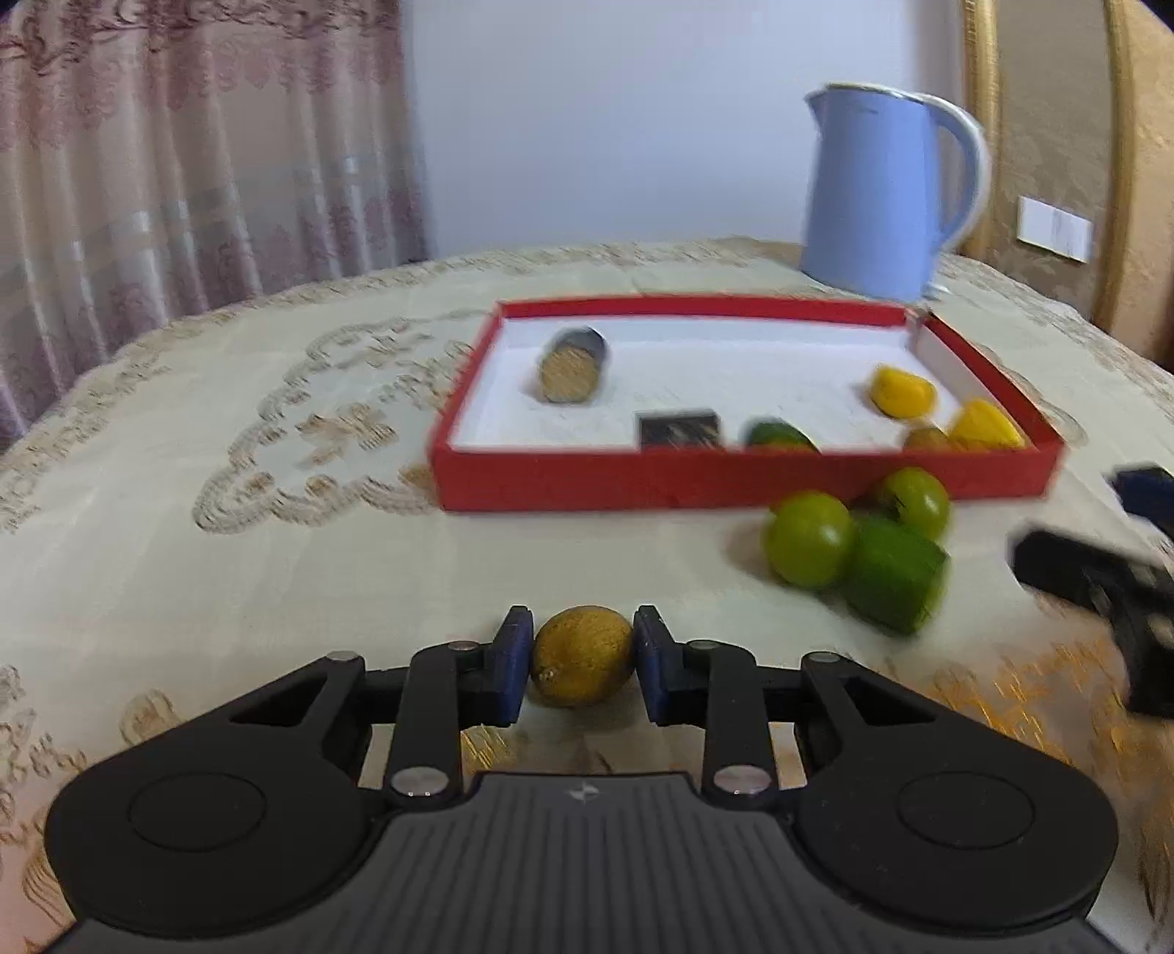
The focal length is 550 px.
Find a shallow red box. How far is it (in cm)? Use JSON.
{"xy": [499, 475], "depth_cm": 21.7}
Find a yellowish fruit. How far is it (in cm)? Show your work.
Location: (580, 660)
Endpoints: (582, 606), (582, 706)
Span in pixels = 706 - 606 = 100 px
True span ≈ 2.6 cm
Distance = focal length * true span / span in pixels = 550 * 2.6 / 100 = 14.3 cm
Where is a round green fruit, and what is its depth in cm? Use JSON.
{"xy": [808, 538], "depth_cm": 17.5}
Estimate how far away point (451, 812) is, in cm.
5.6
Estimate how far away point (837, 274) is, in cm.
49.8
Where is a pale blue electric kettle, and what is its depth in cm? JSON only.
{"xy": [878, 236], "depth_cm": 45.2}
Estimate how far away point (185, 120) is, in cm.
60.7
